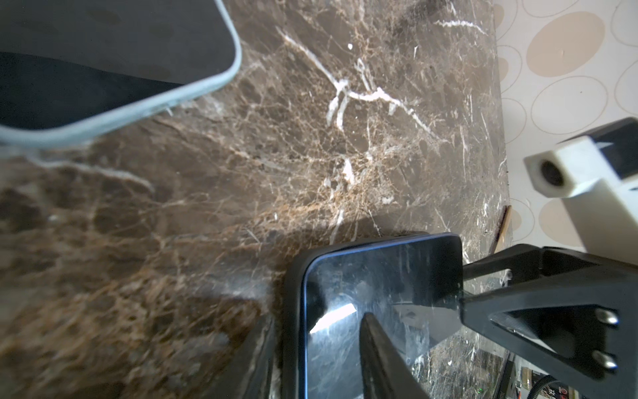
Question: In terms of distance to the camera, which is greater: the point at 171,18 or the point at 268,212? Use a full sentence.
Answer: Of the point at 171,18 and the point at 268,212, the camera is farther from the point at 268,212.

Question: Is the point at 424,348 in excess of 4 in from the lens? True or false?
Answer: True

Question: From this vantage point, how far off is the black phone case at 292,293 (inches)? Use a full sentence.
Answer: The depth of the black phone case at 292,293 is 3.8 in.

